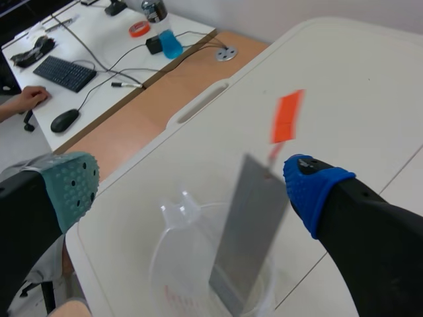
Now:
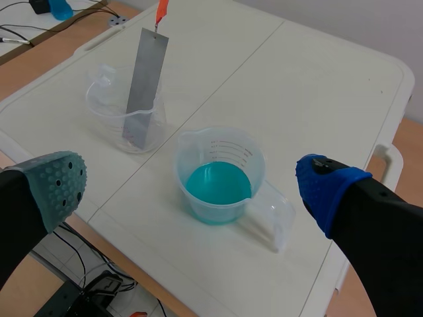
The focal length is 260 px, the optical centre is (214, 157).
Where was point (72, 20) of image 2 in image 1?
[181, 59]
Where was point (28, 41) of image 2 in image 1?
[141, 84]
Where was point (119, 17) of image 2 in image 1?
[228, 49]
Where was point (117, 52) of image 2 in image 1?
[216, 126]
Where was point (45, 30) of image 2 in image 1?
[156, 71]
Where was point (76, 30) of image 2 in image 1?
[184, 68]
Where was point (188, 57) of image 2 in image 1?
[316, 136]
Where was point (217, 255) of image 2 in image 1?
out of view
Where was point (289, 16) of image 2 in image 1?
out of view
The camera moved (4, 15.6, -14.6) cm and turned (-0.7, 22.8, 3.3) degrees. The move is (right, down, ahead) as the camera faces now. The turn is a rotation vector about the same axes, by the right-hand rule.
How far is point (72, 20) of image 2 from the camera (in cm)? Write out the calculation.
In image 1: (181, 59)
Lens distortion: small
Without the rotation = (181, 59) rotated by (0.7, -22.8, -3.3) degrees = (56, 46)
Parallax in y = 46 - 20 = 26 px
Pixels from centre = 46 - 157 = -111 px
Depth = (focal length * move down - pixels from centre * move ahead) / parallax = (260 * 15.6 - (-111) * (-14.6)) / 26 = (4056 - 1620.6) / 26 = 2435.4 / 26 = 93.7 cm
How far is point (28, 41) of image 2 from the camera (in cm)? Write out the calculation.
In image 1: (141, 84)
Lens distortion: too large to triangulate
Depth ≈ 84.9 cm
